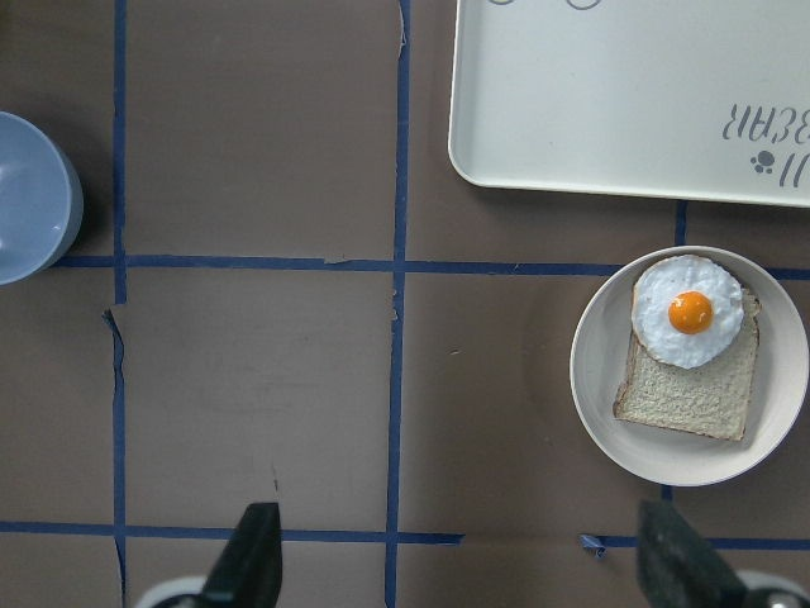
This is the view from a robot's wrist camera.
Operator: is the bread left of the jaws
(yes/no)
Robot: no
Operator: Advance the TCP 800 millimetres along its approach direction: would it remain short of the bread? (yes/no)
Robot: no
